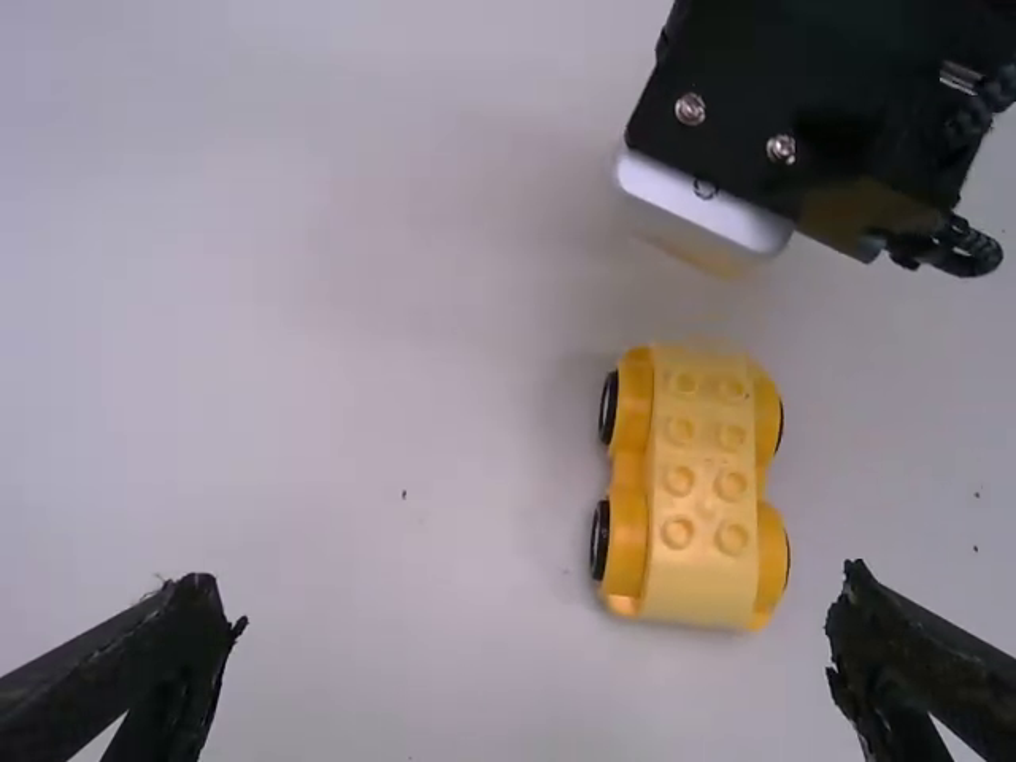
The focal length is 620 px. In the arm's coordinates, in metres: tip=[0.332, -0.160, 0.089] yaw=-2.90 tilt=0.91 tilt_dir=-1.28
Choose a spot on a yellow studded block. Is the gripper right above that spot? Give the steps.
Yellow studded block: pixel (689, 546)
Spot straight below the gripper: (545, 652)
Gap right in the picture ≈ 0.045 m
Gap up in the picture ≈ 0.027 m
Picture right, in the arm's axes = (cos(yaw), sin(yaw)) = (cos(-2.90), sin(-2.90)) = (-0.971, -0.239)
Picture up, in the arm's axes = (-sin(yaw), cos(yaw)) = (0.239, -0.971)
Move = gap right × picture right + gap up × picture up = 0.045 × (-0.971, -0.239) + 0.027 × (0.239, -0.971) = (-0.037, -0.037) m
Goal = tip + move = (0.332, -0.160) + (-0.037, -0.037) = (0.295, -0.197) m
Distance to move = √((-0.037)² + (-0.037)²) = 0.052 m
Lined up (within 0.02 m)? 0.052 ≥ 0.02, so no
